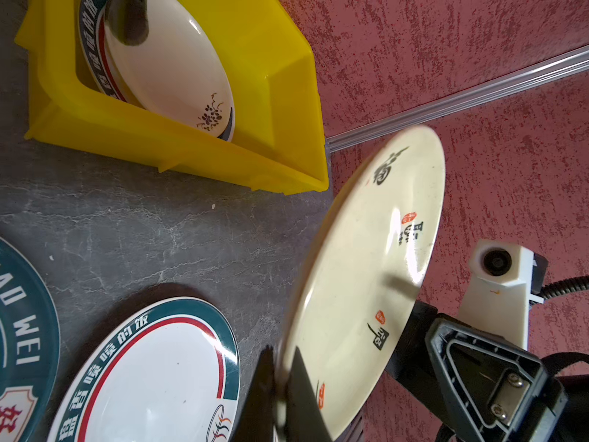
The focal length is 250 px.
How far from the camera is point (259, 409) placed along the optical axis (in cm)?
6.6

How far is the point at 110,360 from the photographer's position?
0.19m

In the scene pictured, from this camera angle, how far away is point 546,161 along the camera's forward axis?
57.8cm

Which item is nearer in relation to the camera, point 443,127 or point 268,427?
point 268,427

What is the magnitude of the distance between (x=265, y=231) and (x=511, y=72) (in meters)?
0.66

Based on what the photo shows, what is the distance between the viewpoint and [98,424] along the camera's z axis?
0.18 metres

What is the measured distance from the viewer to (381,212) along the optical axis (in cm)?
13.3

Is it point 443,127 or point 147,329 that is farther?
point 443,127

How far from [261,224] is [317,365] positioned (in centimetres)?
29.5

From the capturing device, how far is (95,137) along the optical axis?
0.17 m

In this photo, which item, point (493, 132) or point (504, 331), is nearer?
point (504, 331)

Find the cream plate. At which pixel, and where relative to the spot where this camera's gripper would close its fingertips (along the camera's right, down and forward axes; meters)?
(369, 268), offset (0.049, -0.024, 0.053)

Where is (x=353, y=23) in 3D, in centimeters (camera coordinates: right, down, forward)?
(10.3, -32.5, 44.2)

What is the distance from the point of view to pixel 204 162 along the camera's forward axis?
0.24 meters

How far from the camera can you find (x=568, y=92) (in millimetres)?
574

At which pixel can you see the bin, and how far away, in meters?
(119, 130), 0.149 meters

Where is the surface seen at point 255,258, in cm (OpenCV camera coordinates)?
(-6.2, 5.4, 38.6)

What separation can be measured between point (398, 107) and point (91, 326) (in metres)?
0.77

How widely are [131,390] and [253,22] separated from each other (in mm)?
449
